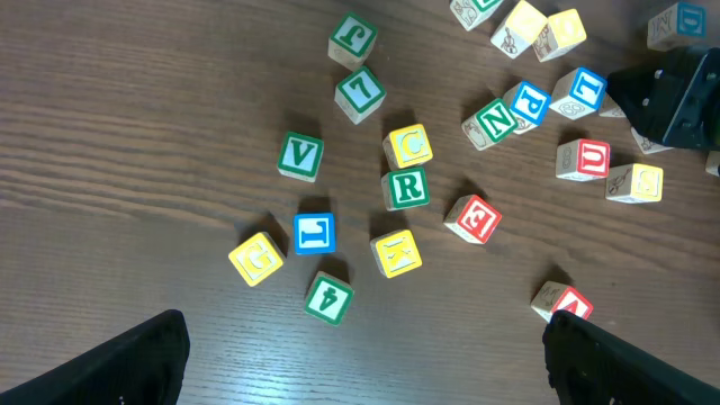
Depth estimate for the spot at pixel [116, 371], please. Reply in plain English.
The camera sees the spot at pixel [116, 371] at a depth of 7.3 cm.
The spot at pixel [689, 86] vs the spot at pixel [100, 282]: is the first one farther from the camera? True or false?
false
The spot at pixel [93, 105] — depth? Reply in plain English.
The distance from the camera to the spot at pixel [93, 105] is 29.2 cm.
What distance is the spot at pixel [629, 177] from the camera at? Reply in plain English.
From where the picture was taken, the spot at pixel [629, 177] is about 31.7 cm away.
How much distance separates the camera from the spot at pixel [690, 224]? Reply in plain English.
The distance between the lens and the spot at pixel [690, 224] is 35.3 cm.
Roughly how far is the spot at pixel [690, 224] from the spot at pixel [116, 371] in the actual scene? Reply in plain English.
The direct distance between the spot at pixel [690, 224] and the spot at pixel [116, 371] works out to 46.3 cm.
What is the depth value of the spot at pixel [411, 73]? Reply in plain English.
The spot at pixel [411, 73] appears at a camera distance of 32.8 cm.
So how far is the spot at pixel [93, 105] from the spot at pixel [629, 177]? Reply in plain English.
The vector from the spot at pixel [93, 105] to the spot at pixel [629, 177] has a length of 45.4 cm.
